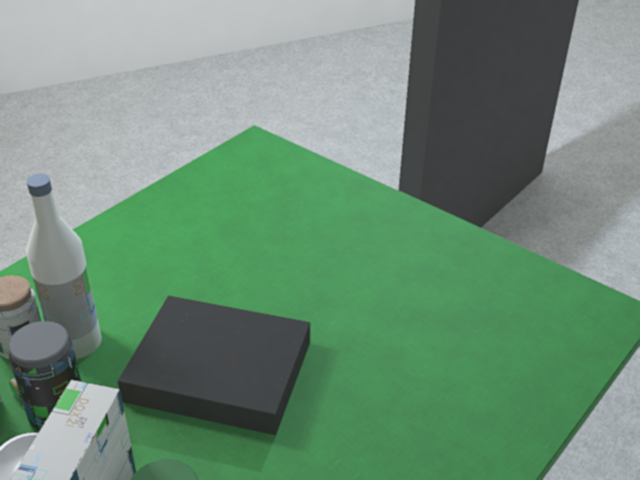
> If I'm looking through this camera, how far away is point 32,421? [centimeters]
115
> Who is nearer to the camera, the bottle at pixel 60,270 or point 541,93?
bottle at pixel 60,270
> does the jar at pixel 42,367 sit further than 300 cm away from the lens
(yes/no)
no
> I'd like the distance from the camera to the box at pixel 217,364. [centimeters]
120
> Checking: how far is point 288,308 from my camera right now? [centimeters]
136
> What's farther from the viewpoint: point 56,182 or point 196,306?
point 56,182
